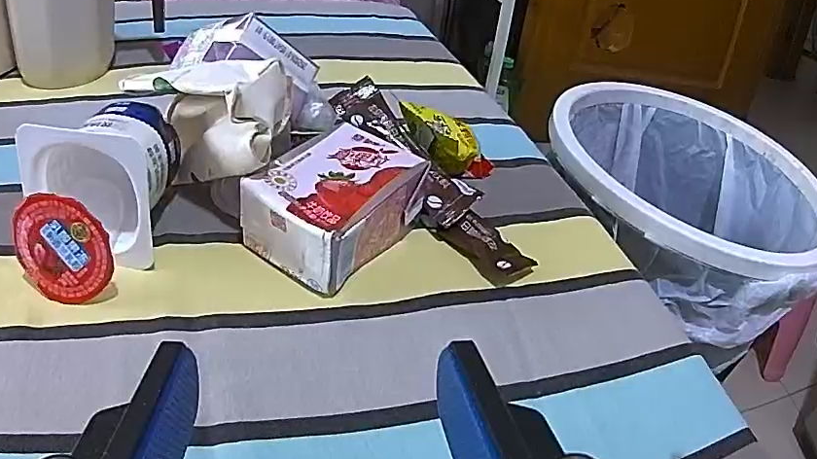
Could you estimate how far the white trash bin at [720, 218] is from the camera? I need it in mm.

443 millimetres

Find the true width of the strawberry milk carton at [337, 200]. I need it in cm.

8 centimetres

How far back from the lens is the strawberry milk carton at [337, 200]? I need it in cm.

24 centimetres

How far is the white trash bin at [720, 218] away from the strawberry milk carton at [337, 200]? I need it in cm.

40 centimetres

